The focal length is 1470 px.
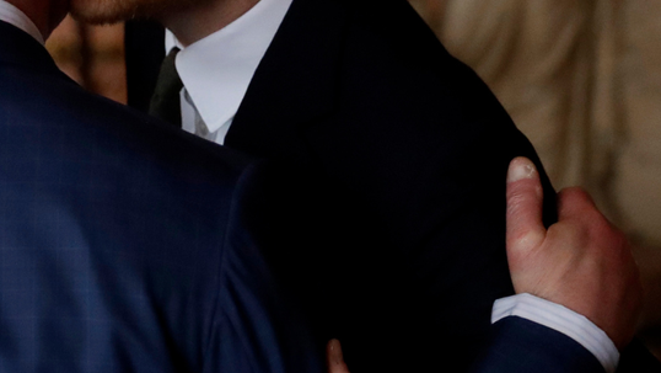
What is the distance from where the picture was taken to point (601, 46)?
4.41 metres

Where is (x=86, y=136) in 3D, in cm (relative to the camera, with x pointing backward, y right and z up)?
(-122, -20, 4)

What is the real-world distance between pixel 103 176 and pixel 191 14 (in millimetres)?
589

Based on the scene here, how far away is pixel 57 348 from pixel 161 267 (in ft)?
0.36

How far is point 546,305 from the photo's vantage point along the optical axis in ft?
5.04

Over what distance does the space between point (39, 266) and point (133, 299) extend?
0.27 ft

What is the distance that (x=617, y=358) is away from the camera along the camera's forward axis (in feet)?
5.17

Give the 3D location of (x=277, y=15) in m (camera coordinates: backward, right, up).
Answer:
(-1.78, -0.07, 0.21)

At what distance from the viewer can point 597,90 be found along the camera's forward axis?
4.42m

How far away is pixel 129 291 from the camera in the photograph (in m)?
1.20

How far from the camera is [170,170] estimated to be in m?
1.23

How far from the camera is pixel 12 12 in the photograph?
1.29 m

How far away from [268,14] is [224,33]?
59 mm

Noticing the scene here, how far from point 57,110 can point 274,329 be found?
0.85 ft

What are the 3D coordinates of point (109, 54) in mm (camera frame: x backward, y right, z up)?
(-4663, -705, 421)

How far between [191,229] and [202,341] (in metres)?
0.10

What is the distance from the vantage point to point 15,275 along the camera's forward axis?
3.94 feet

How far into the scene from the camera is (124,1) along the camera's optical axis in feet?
5.49
